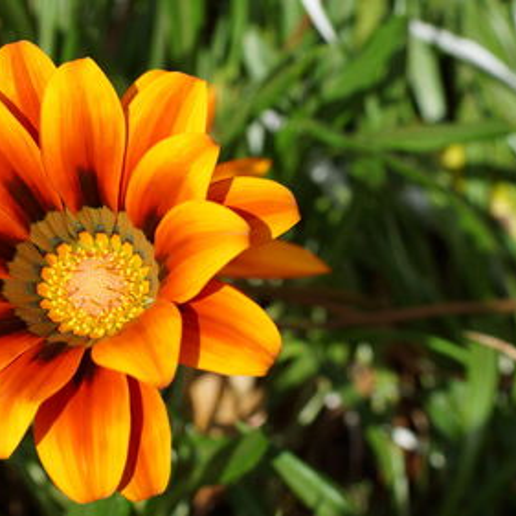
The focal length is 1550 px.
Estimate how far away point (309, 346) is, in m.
0.355
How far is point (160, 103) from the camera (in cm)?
24.9
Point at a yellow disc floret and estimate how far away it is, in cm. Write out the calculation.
Position in the image: (94, 285)
Opposite edges: (41, 298), (149, 272)
Apparent size = √((149 - 41)² + (298 - 272)²) = 111 px
True size ≈ 2.0 cm
Distance from the camera = focal length × true size / apparent size = 1550 × 2.0 / 111 = 27.9 cm
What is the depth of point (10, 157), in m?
0.254
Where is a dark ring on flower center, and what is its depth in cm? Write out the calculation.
Position in the image: (81, 276)
Opposite edges: (10, 300), (153, 250)
Apparent size = √((153 - 10)² + (300 - 250)²) = 151 px
True size ≈ 2.7 cm
Distance from the camera = focal length × true size / apparent size = 1550 × 2.7 / 151 = 27.7 cm
